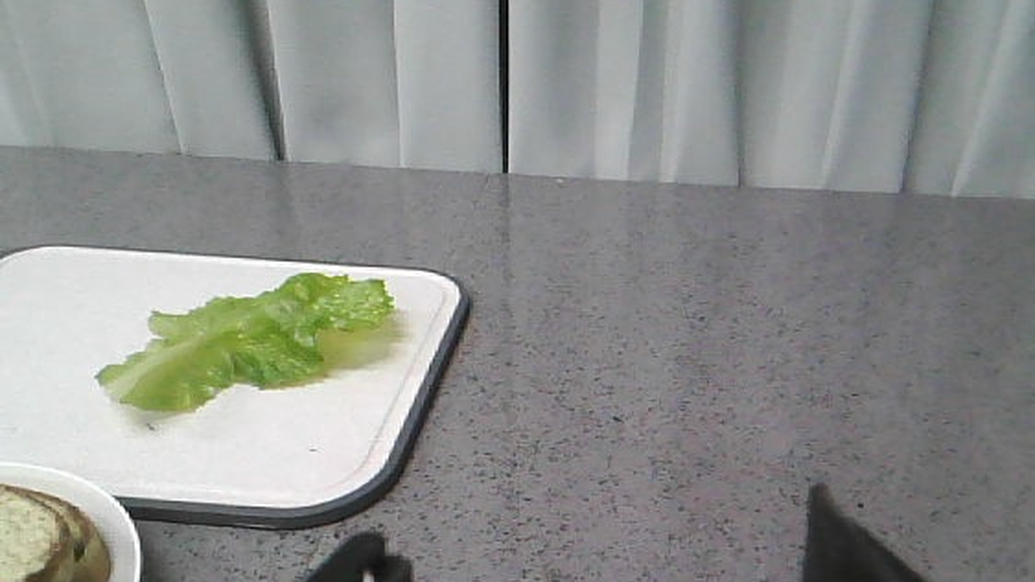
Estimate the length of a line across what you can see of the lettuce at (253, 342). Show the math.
Real span ≈ 15.1 cm
Endpoints: (102, 384), (393, 304)
Span in pixels = √((393 − 102)² + (384 − 304)²) = 302 px
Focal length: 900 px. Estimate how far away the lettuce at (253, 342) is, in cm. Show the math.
Depth = focal length × real span / span in pixels = 900 × 15.1 / 302 = 45.0 cm
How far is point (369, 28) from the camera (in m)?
0.756
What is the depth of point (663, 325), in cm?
56.4
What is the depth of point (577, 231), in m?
0.689
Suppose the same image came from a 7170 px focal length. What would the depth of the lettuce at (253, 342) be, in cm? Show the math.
Depth = focal length × real span / span in pixels = 7170 × 15.1 / 302 = 358.5 cm
